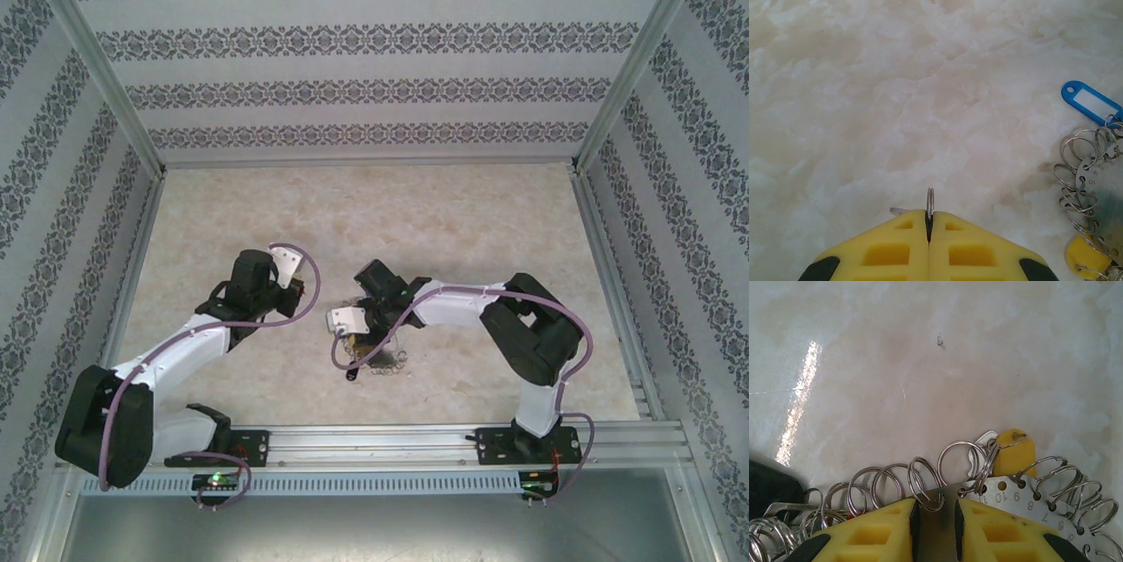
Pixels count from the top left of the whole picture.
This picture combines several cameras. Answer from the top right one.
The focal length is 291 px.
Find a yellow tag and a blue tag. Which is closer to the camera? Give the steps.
Yellow tag: pixel (1085, 255), depth ≈ 17.7 cm
Blue tag: pixel (1092, 103), depth ≈ 21.9 cm
Depths: 17.7 < 21.9
Answer: yellow tag
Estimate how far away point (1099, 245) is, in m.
0.180
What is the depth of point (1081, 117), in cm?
21.7
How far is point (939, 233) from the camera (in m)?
0.076
